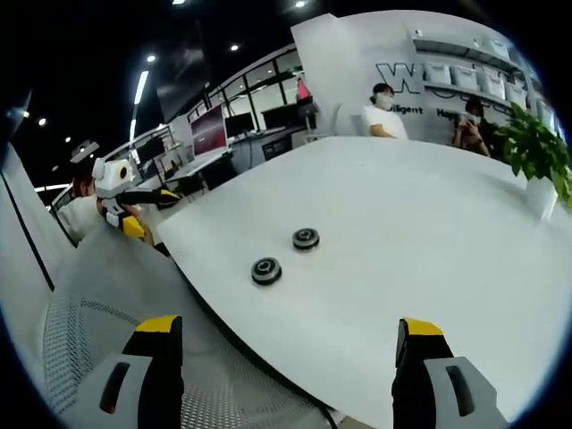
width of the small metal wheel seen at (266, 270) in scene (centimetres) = 4
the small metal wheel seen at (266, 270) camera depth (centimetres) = 25
